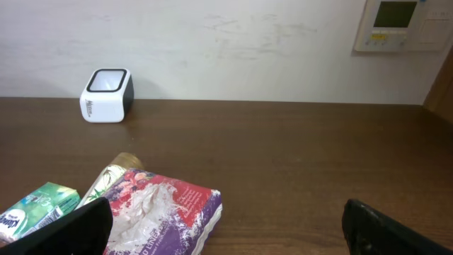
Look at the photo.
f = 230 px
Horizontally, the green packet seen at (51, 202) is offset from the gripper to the left.
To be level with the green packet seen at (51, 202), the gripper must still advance 13.6 centimetres.
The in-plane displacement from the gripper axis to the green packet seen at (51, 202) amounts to 20.7 centimetres to the left and 12.4 centimetres down.
